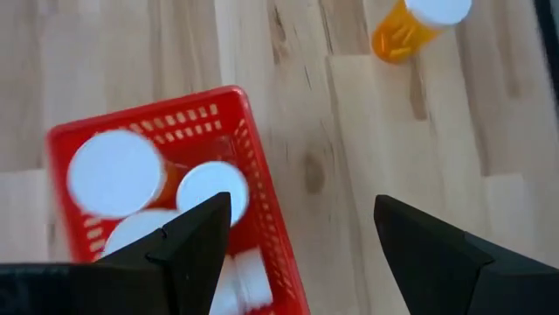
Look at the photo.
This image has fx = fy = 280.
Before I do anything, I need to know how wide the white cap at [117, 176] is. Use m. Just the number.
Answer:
0.047
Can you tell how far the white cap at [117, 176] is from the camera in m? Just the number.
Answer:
0.145
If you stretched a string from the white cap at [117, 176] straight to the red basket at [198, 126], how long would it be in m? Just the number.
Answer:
0.061
